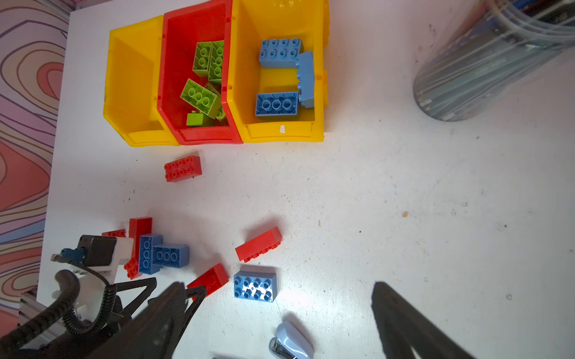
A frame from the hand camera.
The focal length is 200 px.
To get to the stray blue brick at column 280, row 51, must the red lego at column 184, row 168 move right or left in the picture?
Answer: right
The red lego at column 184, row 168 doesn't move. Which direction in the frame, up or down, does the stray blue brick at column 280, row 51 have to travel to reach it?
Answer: down
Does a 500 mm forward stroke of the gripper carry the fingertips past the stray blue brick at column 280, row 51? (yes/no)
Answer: yes
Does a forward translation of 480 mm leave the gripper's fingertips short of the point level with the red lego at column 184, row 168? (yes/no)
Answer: no
